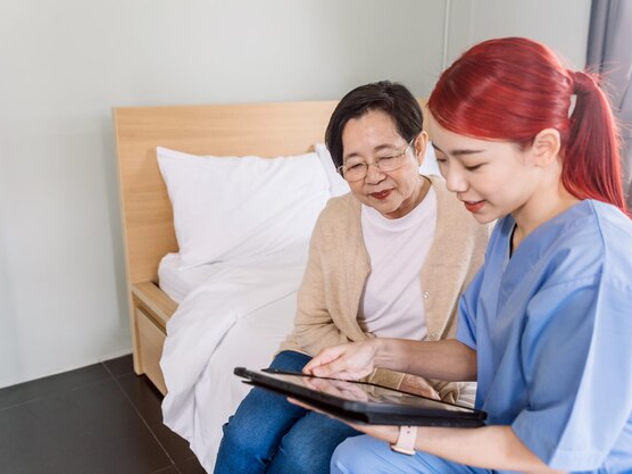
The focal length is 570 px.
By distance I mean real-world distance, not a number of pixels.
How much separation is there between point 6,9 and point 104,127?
18.8 inches

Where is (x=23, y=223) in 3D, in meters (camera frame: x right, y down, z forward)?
(-1.04, -0.05, 2.03)

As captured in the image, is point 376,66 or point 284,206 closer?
point 284,206

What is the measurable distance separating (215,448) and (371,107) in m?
0.94

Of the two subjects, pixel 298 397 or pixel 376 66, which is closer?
pixel 298 397

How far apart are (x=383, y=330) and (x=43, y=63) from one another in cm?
149

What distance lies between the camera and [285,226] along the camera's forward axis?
2113 millimetres

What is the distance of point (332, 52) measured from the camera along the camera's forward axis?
2.62 meters

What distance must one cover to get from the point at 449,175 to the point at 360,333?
56 centimetres

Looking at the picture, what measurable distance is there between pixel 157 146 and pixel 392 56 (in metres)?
1.35

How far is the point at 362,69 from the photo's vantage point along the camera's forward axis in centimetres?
275

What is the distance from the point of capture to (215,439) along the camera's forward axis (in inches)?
58.6

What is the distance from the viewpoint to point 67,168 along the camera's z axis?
2069 mm

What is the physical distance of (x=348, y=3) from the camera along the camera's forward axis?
2.62 meters

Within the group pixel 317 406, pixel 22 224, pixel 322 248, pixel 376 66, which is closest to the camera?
pixel 317 406

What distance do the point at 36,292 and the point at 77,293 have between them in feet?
0.48

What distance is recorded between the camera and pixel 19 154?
6.48 feet

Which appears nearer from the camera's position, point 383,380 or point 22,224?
point 383,380

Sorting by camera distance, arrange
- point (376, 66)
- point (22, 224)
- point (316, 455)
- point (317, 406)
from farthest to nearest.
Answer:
1. point (376, 66)
2. point (22, 224)
3. point (316, 455)
4. point (317, 406)

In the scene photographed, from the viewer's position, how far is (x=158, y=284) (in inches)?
85.0

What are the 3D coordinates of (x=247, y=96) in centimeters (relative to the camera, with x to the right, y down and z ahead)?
(-29, -59, 239)

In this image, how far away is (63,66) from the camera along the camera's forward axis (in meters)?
1.99

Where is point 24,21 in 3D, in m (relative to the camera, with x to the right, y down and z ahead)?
(-0.97, -0.72, 1.89)
